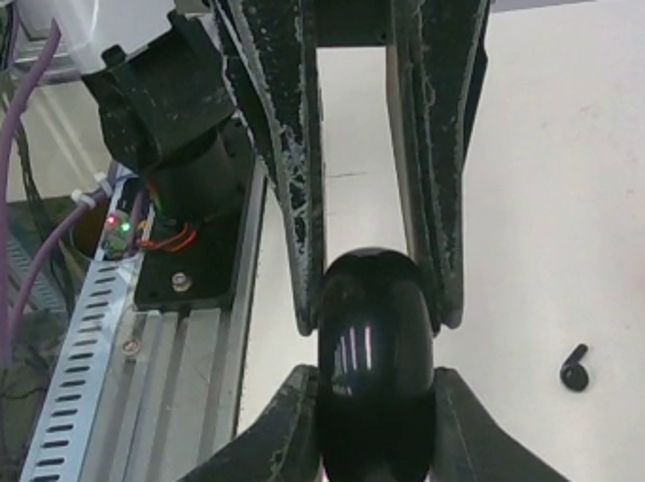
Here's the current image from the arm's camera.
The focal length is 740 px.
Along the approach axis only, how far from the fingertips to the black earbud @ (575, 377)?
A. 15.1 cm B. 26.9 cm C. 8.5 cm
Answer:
A
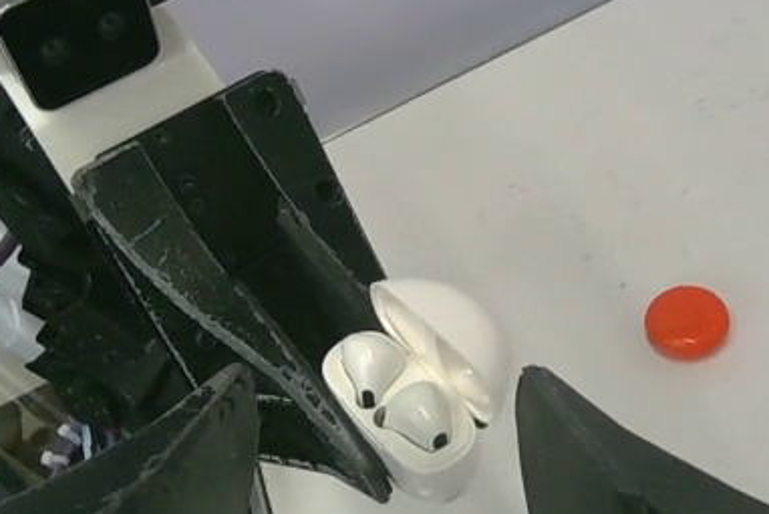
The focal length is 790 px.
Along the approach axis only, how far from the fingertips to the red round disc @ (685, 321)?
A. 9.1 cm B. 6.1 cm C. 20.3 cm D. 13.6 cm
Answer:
C
